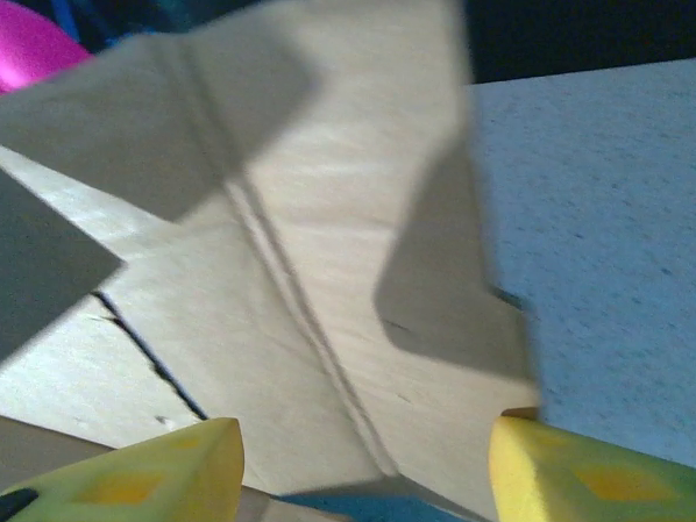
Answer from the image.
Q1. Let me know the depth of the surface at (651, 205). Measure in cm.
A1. around 30.4 centimeters

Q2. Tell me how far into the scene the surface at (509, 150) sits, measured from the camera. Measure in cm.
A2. around 37.7 centimeters

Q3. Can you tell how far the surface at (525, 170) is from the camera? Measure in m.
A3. around 0.361 meters

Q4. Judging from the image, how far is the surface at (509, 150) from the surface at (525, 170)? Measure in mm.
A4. around 26 millimeters

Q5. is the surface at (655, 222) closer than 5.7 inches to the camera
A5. no

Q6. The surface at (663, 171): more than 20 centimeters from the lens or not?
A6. yes

